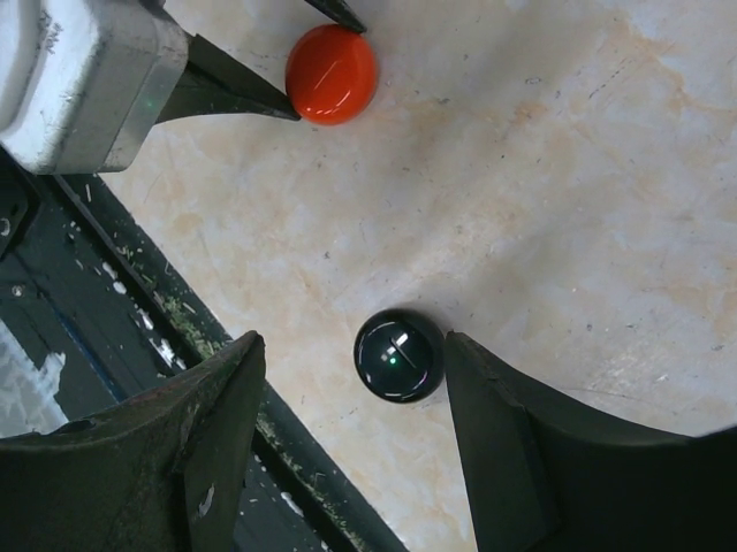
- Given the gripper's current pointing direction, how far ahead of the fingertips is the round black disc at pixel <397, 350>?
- Around 1.4 inches
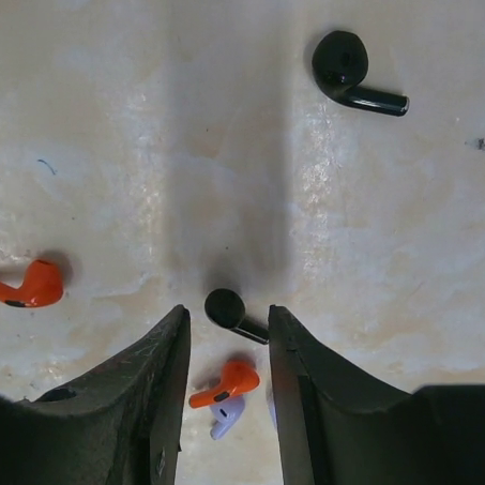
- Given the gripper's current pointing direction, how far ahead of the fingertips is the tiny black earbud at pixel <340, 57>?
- Around 1.5 inches
